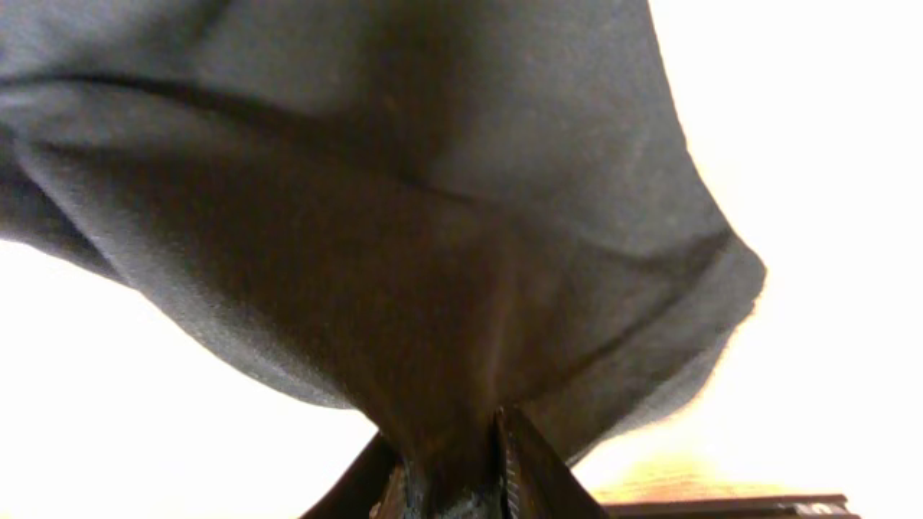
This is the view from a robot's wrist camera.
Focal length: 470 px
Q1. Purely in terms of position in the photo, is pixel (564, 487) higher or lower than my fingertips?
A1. lower

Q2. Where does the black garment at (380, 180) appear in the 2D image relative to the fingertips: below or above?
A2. above

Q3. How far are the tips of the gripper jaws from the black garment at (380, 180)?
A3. 4.2 in

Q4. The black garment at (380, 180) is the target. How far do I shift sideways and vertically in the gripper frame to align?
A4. 1.2 in to the left and 1.0 in up

